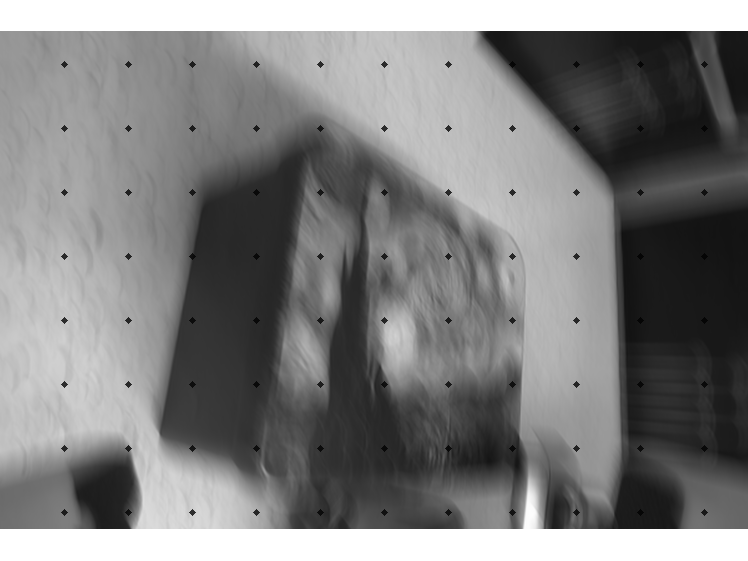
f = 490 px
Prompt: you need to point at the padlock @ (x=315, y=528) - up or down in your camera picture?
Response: The gripper should go down.

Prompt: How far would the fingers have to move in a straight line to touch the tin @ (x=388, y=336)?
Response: Distance is 103 mm.

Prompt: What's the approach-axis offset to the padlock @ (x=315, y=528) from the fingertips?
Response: That'd be 87 mm.

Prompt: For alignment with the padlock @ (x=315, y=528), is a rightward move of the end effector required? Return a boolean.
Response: false

